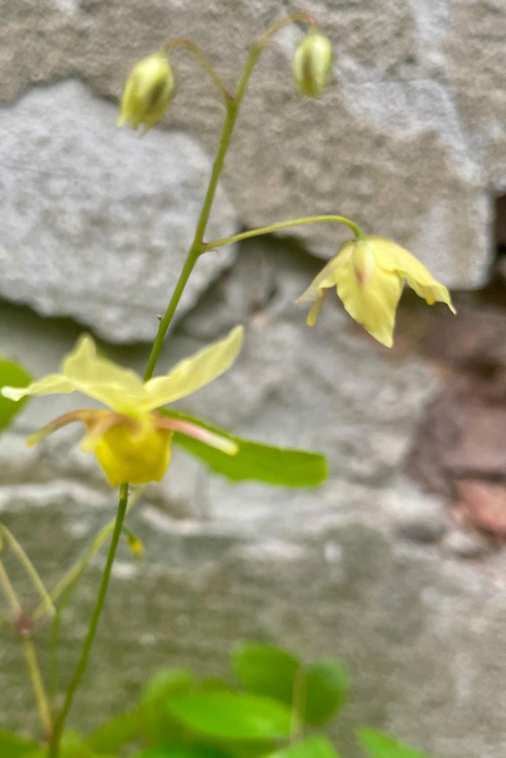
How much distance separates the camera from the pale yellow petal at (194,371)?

12.9 centimeters

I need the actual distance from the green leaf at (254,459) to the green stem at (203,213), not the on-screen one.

4.3 centimeters

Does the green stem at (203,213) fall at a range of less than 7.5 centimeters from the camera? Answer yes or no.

no

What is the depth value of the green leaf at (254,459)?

15.8 centimeters

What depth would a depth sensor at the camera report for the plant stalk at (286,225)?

14.0 centimeters

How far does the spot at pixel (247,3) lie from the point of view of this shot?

18.0 centimeters

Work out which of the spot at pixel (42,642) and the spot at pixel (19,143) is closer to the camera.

the spot at pixel (19,143)

